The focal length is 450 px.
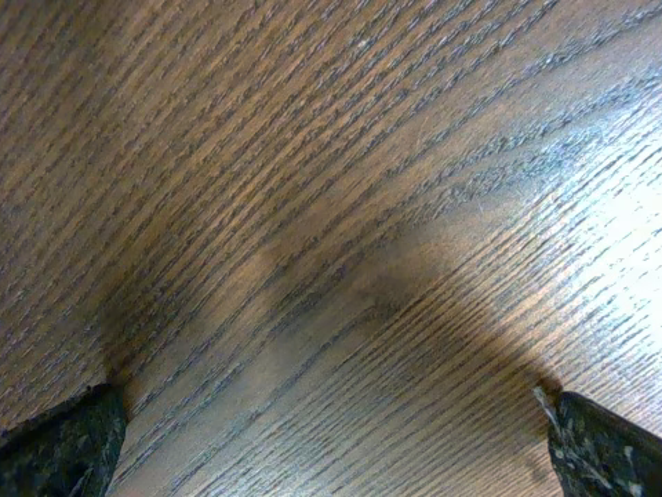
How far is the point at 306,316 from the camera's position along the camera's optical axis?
9.3 cm

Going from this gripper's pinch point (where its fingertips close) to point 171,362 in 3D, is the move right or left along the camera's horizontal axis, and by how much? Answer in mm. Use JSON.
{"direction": "left", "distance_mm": 36}

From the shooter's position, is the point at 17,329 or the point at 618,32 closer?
the point at 618,32

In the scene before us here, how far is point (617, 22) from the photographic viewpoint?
0.075 meters

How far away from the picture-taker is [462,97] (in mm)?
80

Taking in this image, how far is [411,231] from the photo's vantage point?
0.087m

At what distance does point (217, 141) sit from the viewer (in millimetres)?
84

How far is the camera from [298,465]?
0.344 ft

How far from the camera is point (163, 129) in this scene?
0.083m

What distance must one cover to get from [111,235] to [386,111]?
0.194ft

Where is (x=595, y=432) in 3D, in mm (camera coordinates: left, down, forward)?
(-47, 32, 77)

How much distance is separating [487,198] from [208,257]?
5.6cm

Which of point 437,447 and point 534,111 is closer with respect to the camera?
point 534,111

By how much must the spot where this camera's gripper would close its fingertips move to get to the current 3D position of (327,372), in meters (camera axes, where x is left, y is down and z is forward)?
(0.002, -0.008, 0.002)

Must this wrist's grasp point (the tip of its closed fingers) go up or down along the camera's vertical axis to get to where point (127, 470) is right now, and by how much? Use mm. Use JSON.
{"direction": "down", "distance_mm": 18}

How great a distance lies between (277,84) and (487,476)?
9.8 centimetres

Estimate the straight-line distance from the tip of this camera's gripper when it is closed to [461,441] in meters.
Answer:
0.030

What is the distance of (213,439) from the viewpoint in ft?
0.339

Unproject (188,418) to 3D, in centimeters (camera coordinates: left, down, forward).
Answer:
(3.2, 3.9, 10.2)

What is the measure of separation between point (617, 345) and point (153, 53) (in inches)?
4.26

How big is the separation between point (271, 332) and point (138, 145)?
0.045 meters

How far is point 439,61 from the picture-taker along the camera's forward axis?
78 mm

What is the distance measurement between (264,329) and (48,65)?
64 millimetres

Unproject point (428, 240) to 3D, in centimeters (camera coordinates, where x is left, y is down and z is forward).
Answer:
(-1.9, -0.1, 8.8)
